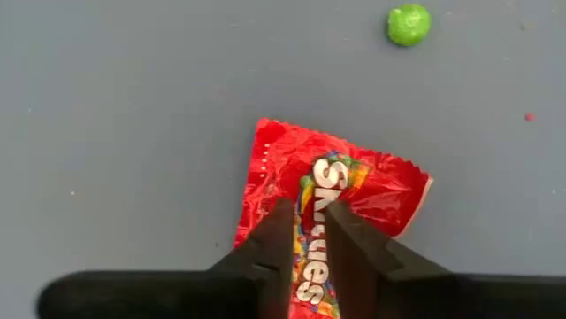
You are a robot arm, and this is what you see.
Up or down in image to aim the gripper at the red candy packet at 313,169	up
